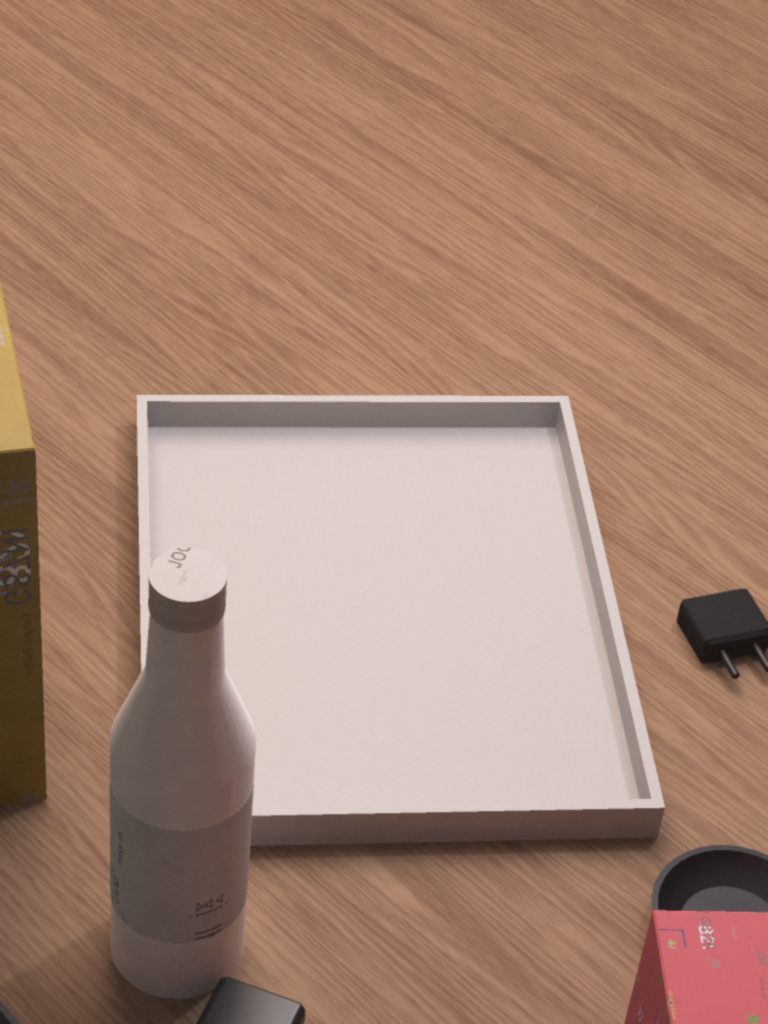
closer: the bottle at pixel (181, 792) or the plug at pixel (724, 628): the bottle
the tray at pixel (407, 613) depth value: 1.19 m
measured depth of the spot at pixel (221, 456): 1.27 m
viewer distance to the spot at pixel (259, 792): 1.09 m
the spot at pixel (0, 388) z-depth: 0.96 m
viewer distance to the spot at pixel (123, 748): 0.92 m
